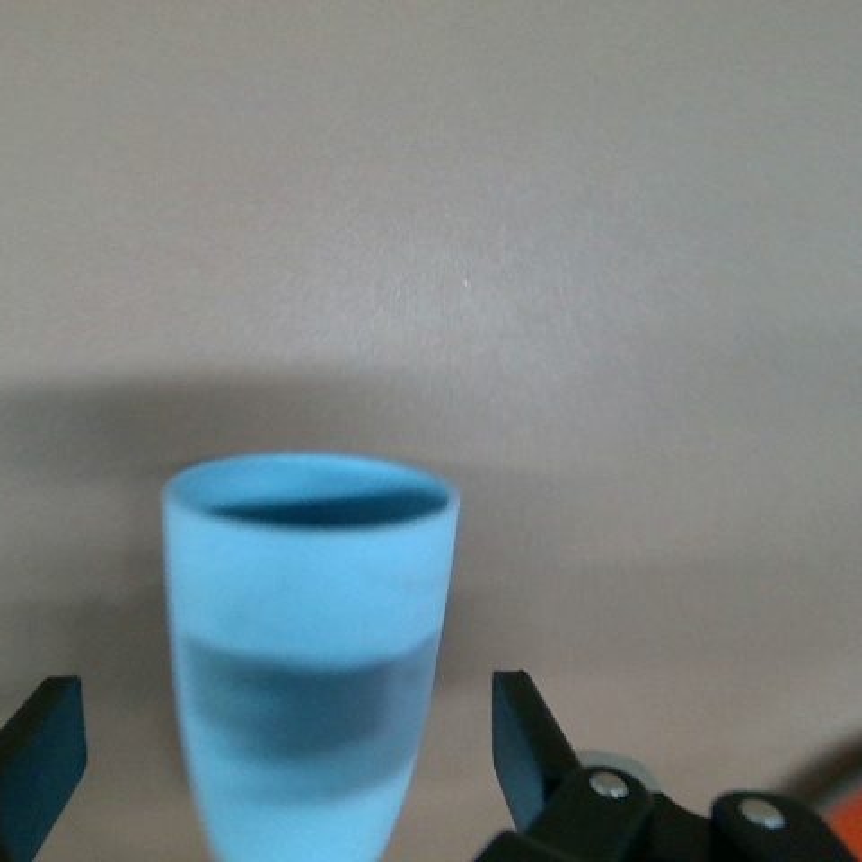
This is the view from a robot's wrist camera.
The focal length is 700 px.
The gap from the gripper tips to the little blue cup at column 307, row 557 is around 1.4 in.
